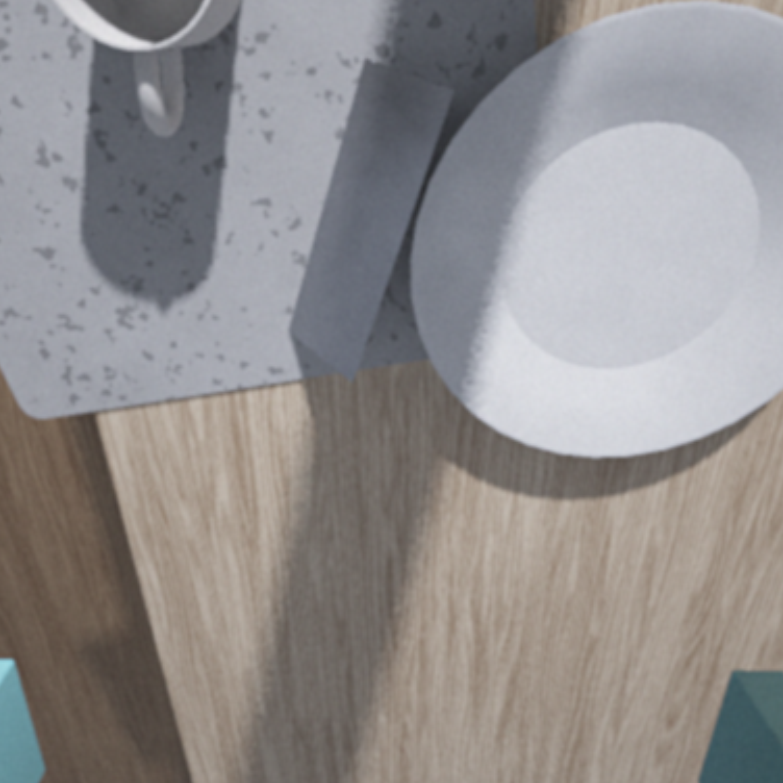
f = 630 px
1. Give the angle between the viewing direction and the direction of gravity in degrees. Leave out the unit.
29
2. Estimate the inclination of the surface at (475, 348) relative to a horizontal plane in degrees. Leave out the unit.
22
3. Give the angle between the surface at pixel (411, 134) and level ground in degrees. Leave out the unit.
46
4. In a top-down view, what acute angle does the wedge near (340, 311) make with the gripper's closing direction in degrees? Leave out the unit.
72
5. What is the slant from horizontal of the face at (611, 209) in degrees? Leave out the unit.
0
